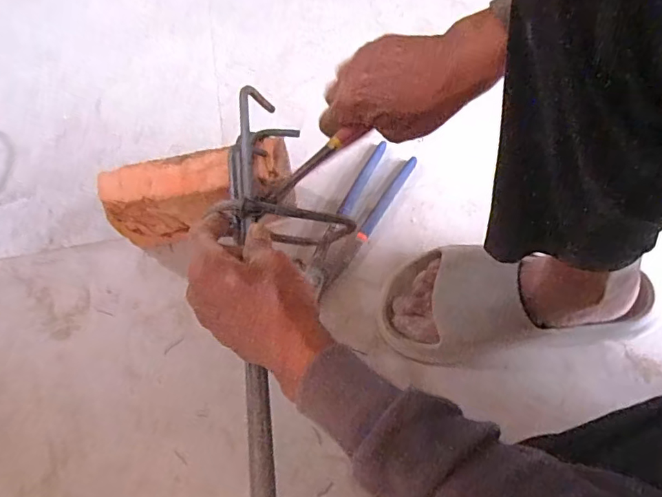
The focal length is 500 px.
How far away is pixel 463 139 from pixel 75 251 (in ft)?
1.527

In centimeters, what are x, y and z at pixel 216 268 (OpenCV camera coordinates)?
(-7.7, 1.3, 33.7)

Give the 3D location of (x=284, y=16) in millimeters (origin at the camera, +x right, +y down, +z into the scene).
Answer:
(-68, -341, 741)

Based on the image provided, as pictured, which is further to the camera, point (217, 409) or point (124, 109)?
point (124, 109)

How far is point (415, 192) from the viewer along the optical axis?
594mm

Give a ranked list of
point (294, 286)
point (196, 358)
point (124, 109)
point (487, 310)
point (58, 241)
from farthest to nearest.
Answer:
point (124, 109) → point (58, 241) → point (196, 358) → point (487, 310) → point (294, 286)

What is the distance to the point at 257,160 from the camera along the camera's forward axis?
1.641 feet

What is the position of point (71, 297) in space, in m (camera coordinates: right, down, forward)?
(-0.289, 0.055, 0.561)

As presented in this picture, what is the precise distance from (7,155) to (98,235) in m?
0.175

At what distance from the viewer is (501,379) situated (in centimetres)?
50.8

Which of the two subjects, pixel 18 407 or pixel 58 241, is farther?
pixel 58 241

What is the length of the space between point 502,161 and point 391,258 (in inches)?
10.89

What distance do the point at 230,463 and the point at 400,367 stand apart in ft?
0.621

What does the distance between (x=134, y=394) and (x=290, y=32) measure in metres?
0.525

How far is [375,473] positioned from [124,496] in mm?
336

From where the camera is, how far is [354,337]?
0.529 m

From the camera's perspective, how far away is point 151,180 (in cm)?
49.8

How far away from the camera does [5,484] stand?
0.485m

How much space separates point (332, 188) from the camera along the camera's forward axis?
0.594 m

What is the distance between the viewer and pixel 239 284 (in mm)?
329

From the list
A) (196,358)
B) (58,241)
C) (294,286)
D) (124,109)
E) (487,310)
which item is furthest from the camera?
(124,109)

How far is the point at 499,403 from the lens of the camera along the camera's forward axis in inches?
19.56
